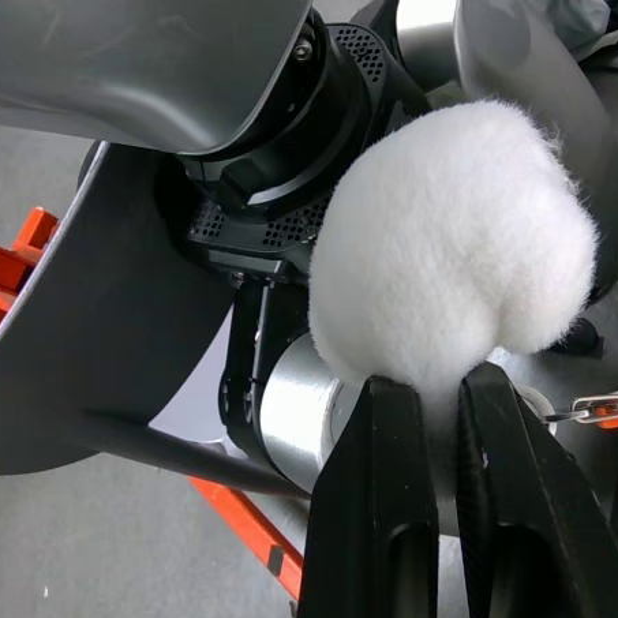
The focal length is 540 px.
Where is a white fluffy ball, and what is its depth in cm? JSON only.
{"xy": [454, 253], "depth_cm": 8.1}
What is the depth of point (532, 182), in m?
0.08
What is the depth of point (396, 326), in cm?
8.0
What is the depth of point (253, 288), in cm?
25.7
